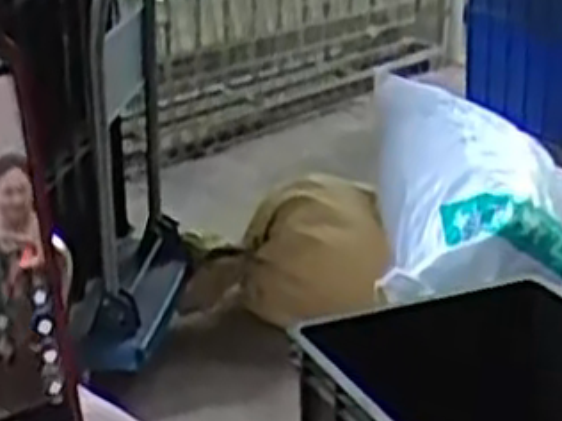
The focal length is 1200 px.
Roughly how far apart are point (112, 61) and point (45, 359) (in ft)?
6.640

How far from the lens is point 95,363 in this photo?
2.146 meters

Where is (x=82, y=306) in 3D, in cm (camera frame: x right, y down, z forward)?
(-35.9, 17.4, 216.9)

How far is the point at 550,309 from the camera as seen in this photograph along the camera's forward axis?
5.601ft

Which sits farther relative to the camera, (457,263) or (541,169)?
(541,169)

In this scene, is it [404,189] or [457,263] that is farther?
[404,189]

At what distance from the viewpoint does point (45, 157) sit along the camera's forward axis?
6.827ft

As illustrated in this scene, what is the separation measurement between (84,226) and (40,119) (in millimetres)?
222

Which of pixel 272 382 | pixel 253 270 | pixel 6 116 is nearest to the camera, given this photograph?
pixel 6 116

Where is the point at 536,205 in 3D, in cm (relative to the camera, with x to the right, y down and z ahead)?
(47.9, -1.0, 225.2)

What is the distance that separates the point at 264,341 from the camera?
239.6 cm

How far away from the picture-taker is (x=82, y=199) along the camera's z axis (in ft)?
7.153

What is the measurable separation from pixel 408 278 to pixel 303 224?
0.500 m

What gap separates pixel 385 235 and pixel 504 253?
0.318m

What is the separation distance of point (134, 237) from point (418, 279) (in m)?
0.786

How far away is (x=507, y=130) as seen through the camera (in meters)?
2.443

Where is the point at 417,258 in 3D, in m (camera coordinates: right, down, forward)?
(0.232, 0.082, 2.045)

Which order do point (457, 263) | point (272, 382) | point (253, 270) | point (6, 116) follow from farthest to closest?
1. point (253, 270)
2. point (272, 382)
3. point (457, 263)
4. point (6, 116)

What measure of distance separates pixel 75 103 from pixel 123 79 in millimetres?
375

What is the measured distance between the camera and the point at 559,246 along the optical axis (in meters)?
2.175

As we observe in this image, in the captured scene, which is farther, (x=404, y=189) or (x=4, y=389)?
(x=404, y=189)

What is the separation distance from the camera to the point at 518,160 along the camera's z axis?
2357 mm

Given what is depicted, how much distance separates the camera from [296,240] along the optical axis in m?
2.479
